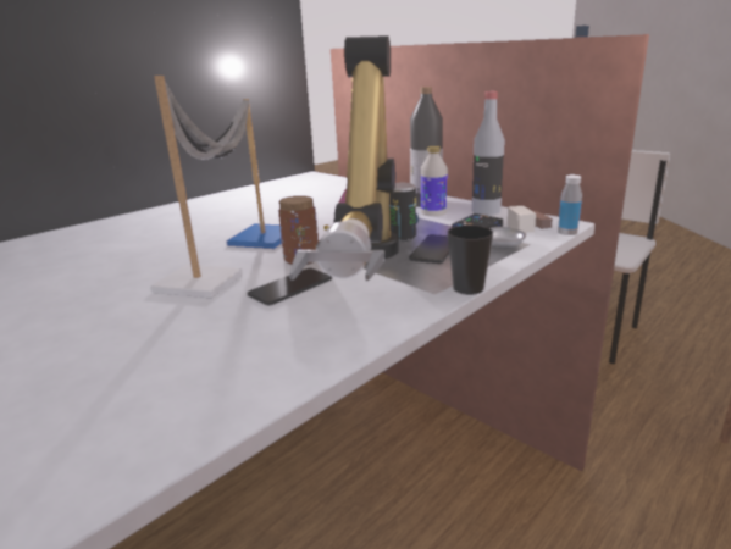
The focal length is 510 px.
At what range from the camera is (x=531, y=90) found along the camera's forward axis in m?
1.360

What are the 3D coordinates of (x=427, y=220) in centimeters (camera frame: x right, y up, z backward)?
(15.9, 13.9, -129.0)

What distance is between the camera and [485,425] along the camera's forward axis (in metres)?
1.873

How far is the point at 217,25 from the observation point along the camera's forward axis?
1512 mm

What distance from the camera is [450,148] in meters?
1.604

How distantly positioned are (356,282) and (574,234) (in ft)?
1.745

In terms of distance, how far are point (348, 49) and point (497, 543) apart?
132.4cm

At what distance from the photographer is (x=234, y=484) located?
1690 millimetres

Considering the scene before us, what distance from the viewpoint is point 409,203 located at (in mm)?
1113

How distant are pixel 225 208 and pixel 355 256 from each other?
856mm

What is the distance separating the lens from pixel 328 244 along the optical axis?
741 mm

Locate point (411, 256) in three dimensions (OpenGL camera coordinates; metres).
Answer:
(0.096, 0.037, -1.039)

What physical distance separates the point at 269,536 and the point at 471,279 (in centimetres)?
107.9

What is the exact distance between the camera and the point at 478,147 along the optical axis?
4.107 ft

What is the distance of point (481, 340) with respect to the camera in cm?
176.6

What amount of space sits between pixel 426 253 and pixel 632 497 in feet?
3.641

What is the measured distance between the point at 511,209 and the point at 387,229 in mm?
336

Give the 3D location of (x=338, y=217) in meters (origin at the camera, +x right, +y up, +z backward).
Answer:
(-0.045, 0.098, -0.873)
